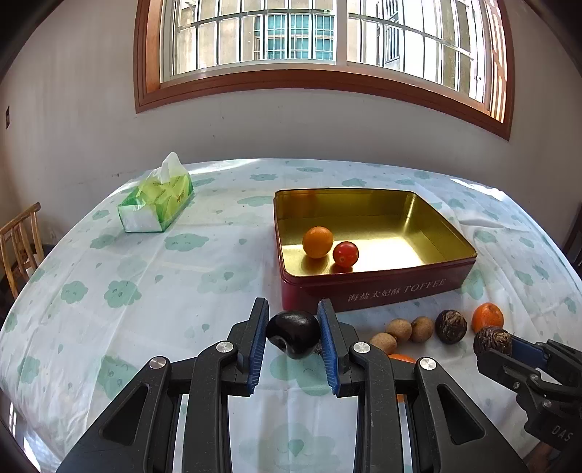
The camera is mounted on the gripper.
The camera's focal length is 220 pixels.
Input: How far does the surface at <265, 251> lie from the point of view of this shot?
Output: Roughly 28.0 cm.
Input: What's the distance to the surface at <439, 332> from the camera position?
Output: Roughly 17.0 cm.
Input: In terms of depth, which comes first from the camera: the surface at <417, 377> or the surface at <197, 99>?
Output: The surface at <417, 377>.
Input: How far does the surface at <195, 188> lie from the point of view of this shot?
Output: Roughly 44.8 cm.
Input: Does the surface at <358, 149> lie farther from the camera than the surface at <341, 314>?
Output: Yes.
